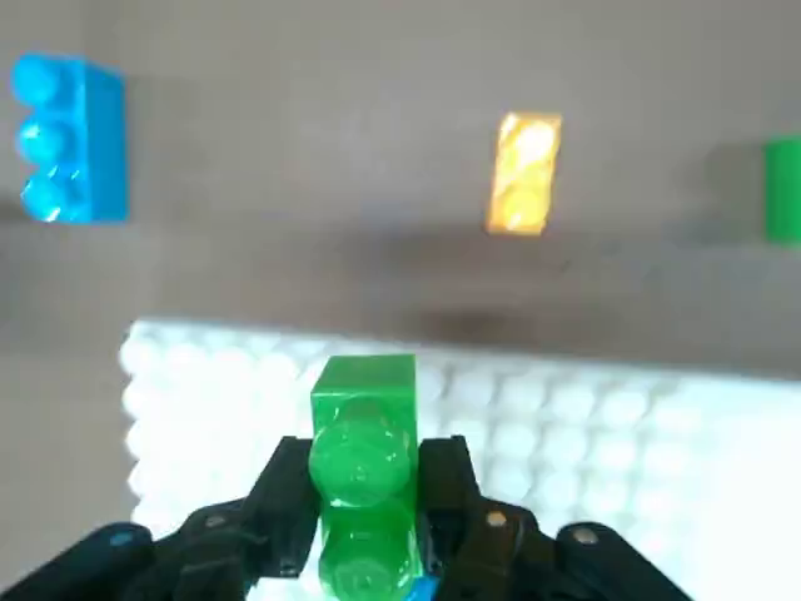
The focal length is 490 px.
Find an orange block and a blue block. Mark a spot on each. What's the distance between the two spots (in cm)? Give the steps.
Orange block: at (526, 172), depth ~ 26.0 cm
Blue block: at (69, 137), depth ~ 28.6 cm
Offset across the image ~ 26.7 cm
Depth offset = 28.6 - 26.0 = 2.6 cm
Straight-line distance = sqrt(offset across the image**2 + depth offset**2) = sqrt(26.7**2 + 2.6**2) = 26.8 cm
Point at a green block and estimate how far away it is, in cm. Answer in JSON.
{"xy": [366, 471], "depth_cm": 11.4}
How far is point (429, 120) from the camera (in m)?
0.305
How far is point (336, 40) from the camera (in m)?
0.300
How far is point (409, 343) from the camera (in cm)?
33.7
